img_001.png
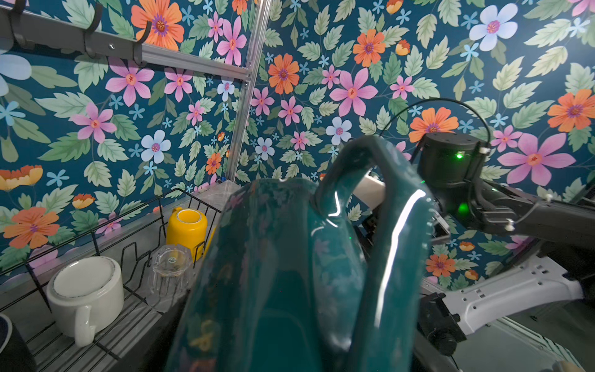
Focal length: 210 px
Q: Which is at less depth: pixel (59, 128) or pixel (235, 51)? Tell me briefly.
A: Going with pixel (59, 128).
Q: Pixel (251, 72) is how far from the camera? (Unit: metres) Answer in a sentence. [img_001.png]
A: It's 0.733m away.
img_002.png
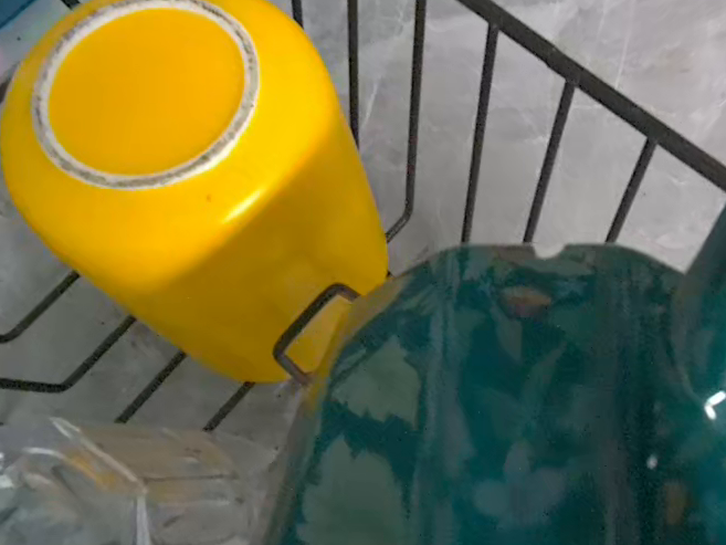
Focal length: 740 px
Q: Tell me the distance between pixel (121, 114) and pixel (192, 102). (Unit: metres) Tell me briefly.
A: Around 0.016m, point to point.
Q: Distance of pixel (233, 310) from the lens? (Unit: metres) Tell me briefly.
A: Estimated at 0.207m.
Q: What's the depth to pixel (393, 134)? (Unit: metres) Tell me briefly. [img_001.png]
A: Looks like 0.652m.
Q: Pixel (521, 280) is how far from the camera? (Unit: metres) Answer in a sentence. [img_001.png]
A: The depth is 0.374m.
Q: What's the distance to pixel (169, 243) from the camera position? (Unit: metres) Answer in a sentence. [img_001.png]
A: That's 0.452m.
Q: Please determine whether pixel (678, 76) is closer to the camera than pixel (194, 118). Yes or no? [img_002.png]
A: no
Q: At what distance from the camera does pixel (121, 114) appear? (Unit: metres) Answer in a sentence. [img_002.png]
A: I'd estimate 0.194m.
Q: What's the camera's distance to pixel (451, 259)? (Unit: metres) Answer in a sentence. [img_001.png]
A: That's 0.707m.
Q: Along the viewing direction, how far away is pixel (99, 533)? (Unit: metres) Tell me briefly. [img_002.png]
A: About 0.172m from the camera.
